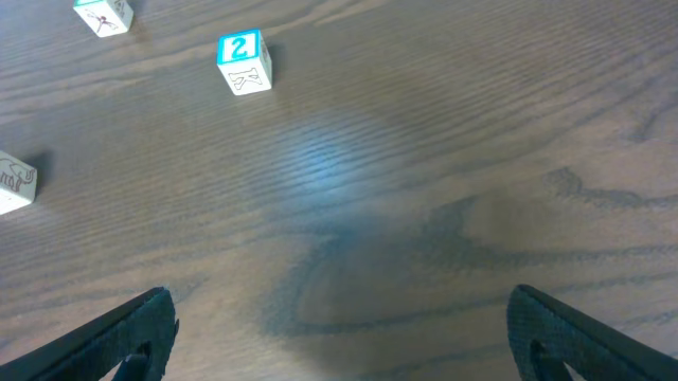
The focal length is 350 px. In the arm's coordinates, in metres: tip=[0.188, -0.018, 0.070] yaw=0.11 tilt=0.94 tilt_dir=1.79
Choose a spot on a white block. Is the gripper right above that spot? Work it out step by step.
White block: pixel (107, 15)
Spot straight below the gripper: (362, 342)
Offset right in the image ~ -0.211 m
Offset up in the image ~ 0.257 m
Image right, in the arm's axes = (cos(yaw), sin(yaw)) = (cos(0.11), sin(0.11)) = (0.994, 0.110)
Image up, in the arm's axes = (-sin(yaw), cos(yaw)) = (-0.110, 0.994)
Move = offset right * image right + offset up * image up = -0.211 * (0.994, 0.110) + 0.257 * (-0.110, 0.994) = (-0.238, 0.232) m
New position = tip + move = (0.188, -0.018) + (-0.238, 0.232) = (-0.050, 0.214) m
Length of the move = sqrt((-0.238)**2 + 0.232**2) = 0.332 m
Lined up (within 0.02 m)? 0.332 >= 0.02, so no
